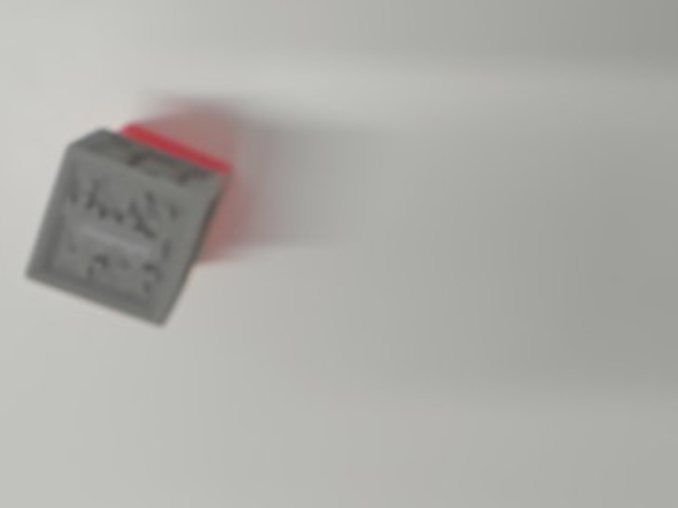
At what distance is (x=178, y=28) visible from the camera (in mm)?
429

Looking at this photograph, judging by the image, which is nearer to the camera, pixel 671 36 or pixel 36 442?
pixel 671 36

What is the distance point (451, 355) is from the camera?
1.528 feet

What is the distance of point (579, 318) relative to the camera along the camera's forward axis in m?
0.461

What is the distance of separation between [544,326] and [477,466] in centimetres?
8.1

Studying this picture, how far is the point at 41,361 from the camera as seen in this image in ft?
1.534

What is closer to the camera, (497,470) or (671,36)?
(671,36)

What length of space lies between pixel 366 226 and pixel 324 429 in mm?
107

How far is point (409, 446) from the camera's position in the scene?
47.7 cm

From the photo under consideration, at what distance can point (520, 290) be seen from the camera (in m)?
0.458

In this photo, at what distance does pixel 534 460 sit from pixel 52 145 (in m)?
0.284

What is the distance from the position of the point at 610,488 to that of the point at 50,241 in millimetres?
306

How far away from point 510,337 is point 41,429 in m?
0.240

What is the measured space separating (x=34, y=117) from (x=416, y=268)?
19.5cm

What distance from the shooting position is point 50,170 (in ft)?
1.461

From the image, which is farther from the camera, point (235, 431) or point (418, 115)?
point (235, 431)

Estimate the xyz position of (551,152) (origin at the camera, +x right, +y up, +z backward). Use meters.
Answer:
(0.101, 0.048, -0.442)

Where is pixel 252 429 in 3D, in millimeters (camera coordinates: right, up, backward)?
(-44, -89, -475)

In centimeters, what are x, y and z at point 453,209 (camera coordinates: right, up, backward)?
(5.5, 2.1, -44.9)

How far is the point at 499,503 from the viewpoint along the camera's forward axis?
484 millimetres

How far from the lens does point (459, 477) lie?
1.578ft
